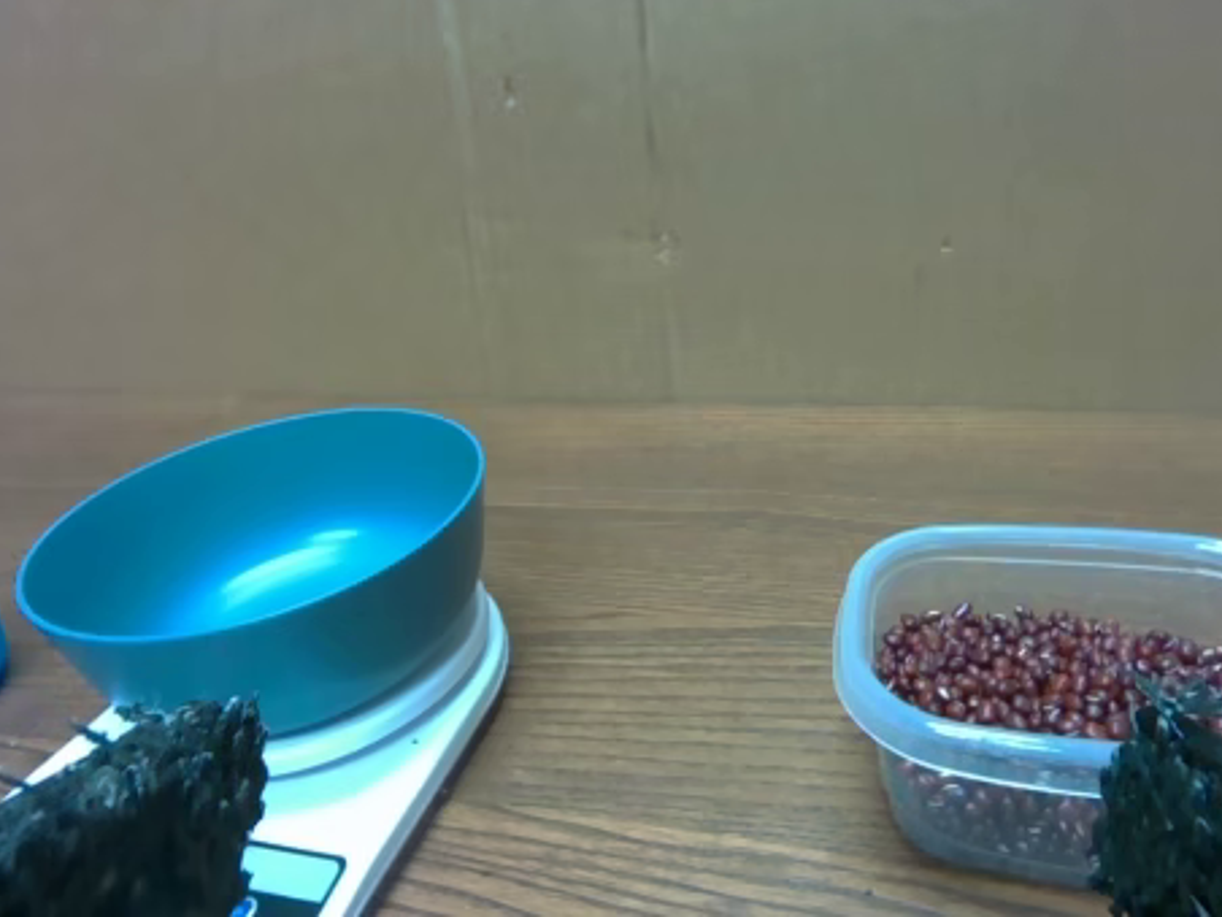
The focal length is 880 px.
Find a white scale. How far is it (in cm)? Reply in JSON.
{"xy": [363, 769], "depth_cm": 31.5}
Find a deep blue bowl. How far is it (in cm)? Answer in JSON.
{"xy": [260, 569], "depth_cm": 40.2}
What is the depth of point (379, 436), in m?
0.41
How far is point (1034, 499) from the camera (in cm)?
49.6
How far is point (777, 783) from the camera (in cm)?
32.5
